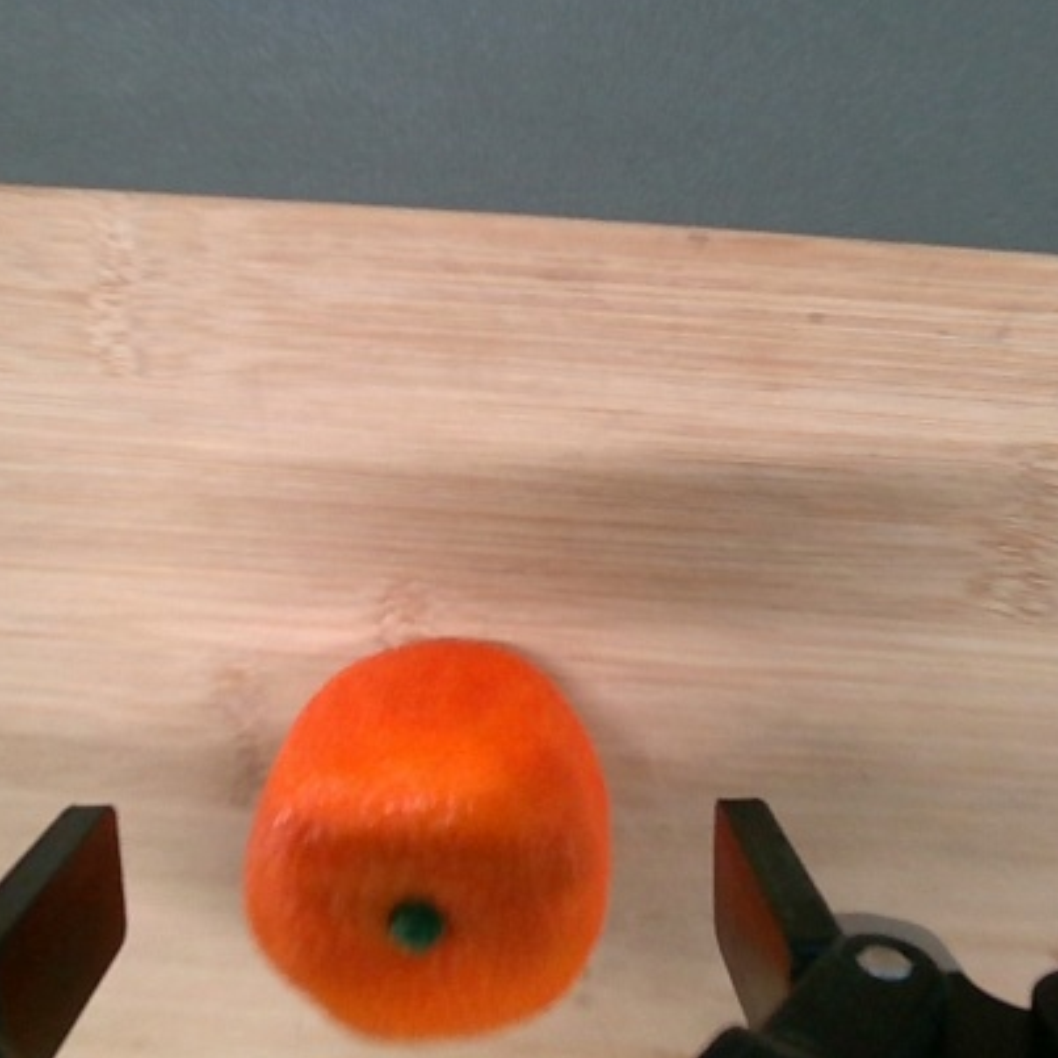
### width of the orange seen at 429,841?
approximately 6.4 centimetres

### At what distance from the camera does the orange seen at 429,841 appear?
approximately 16.5 centimetres

